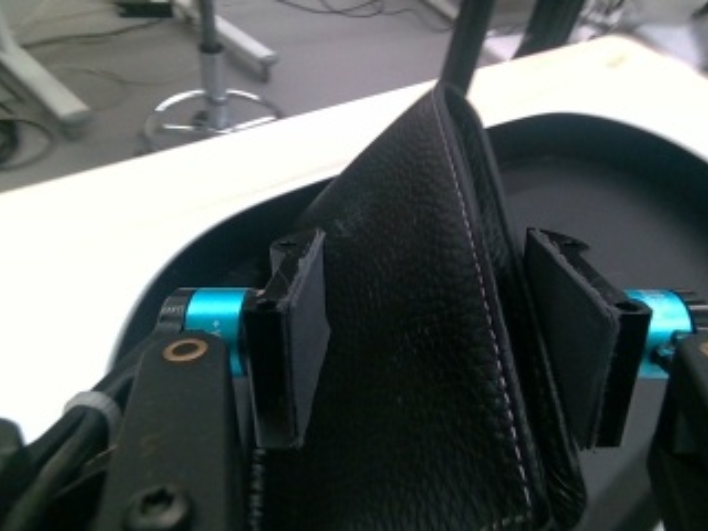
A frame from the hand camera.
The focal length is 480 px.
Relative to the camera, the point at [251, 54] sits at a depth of 148cm.
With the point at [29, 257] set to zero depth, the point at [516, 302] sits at -8cm.
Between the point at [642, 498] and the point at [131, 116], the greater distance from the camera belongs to the point at [131, 116].
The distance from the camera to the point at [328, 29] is 179cm.
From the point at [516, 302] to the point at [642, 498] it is 9cm.
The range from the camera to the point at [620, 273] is 22cm.
